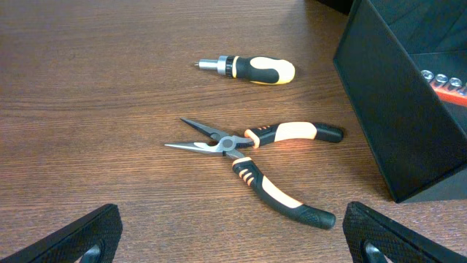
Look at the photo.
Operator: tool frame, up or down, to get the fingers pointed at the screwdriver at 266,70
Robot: up
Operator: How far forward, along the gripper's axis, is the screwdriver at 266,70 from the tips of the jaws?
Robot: about 18.3 centimetres
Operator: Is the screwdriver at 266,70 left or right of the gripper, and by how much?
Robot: 3.5 centimetres right
